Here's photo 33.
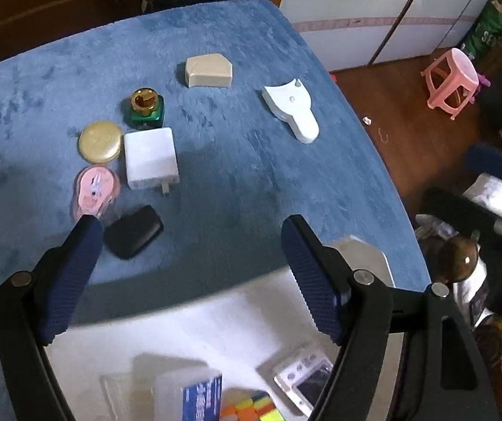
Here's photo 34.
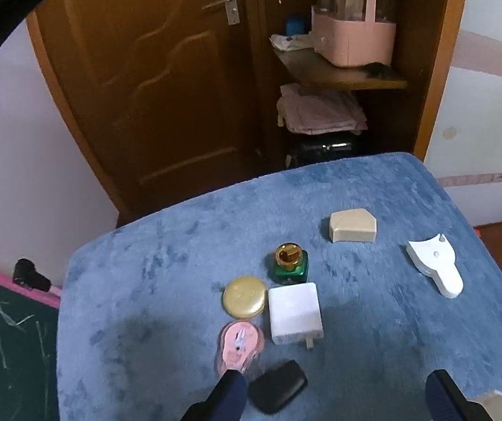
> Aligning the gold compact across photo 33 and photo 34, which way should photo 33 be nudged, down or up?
Down.
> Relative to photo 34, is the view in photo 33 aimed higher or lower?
Lower.
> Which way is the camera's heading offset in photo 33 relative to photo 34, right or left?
Right.
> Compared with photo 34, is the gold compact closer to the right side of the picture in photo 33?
No.
